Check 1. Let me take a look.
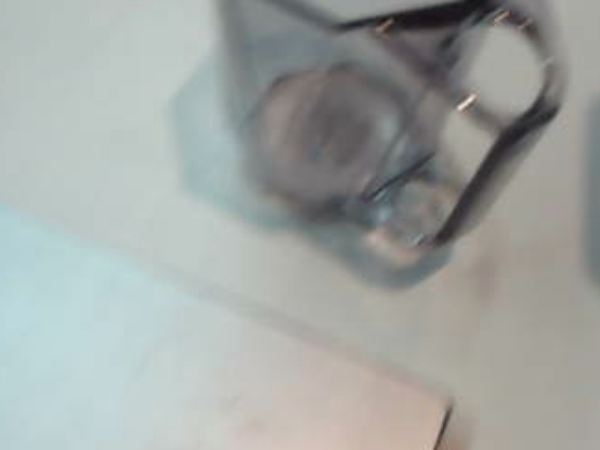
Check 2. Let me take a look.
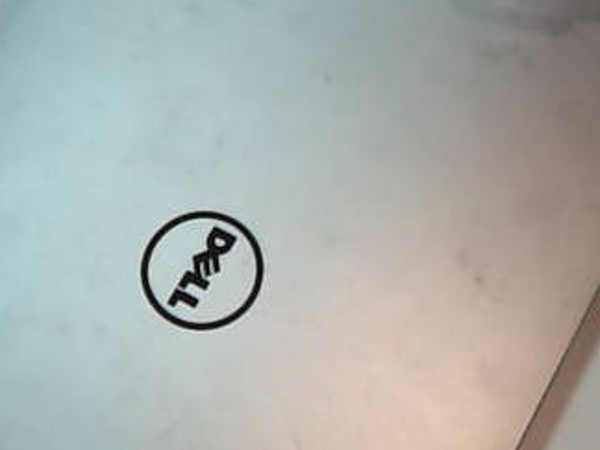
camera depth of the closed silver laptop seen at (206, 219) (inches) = 10.9
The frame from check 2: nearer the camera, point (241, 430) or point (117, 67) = point (241, 430)
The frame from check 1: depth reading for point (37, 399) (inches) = 9.0
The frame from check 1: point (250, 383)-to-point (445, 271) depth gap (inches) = 1.6
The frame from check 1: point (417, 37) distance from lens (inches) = 7.6
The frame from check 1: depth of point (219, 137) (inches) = 11.6
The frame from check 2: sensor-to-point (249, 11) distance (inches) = 11.9
